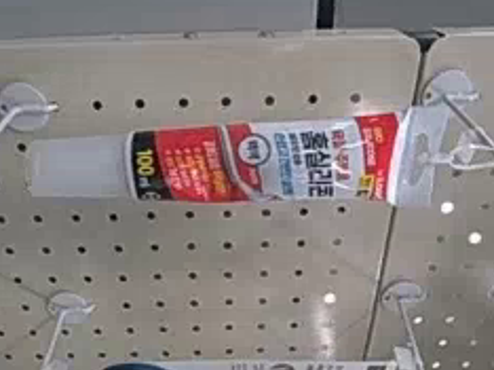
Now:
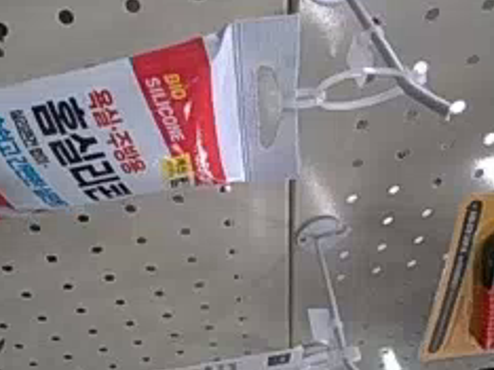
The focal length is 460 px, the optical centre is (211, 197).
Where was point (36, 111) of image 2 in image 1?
[302, 135]
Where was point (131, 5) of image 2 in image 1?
[311, 99]
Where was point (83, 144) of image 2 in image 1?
[322, 157]
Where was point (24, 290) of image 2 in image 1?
[160, 299]
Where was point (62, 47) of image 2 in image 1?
[260, 118]
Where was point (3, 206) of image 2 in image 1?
[257, 190]
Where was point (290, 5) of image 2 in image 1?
hidden
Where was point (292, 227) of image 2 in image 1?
[380, 284]
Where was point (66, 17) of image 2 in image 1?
[269, 100]
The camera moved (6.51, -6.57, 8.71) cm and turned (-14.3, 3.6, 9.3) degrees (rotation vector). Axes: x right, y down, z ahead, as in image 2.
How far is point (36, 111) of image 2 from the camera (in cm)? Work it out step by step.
Match in image 1: (302, 135)
Lens distortion: small
Without the rotation = (302, 135) rotated by (14.3, -3.6, -9.3) degrees = (256, 0)
Disparity in x = 256 - 36 = 220 px
Pixels from centre = 256 - 211 = 45 px
Depth = (focal length × move right - pixels from centre × move ahead) / disparity = (460 × 6.51 - 45 × 8.71) / 220 = (2994.6 - 391.95) / 220 = 2602.65 / 220 = 11.8 cm
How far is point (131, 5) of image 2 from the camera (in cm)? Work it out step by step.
Match in image 1: (311, 99)
Lens distortion: small
Without the rotation = (311, 99) rotated by (14.3, -3.6, -9.3) degrees = (261, -43)
Disparity in x = 261 - 131 = 130 px
Pixels from centre = 261 - 211 = 50 px
Depth = (focal length × move right - pixels from centre × move ahead) / disparity = (460 × 6.51 - 50 × 8.71) / 130 = (2994.6 - 435.5) / 130 = 2559.1 / 130 = 19.7 cm
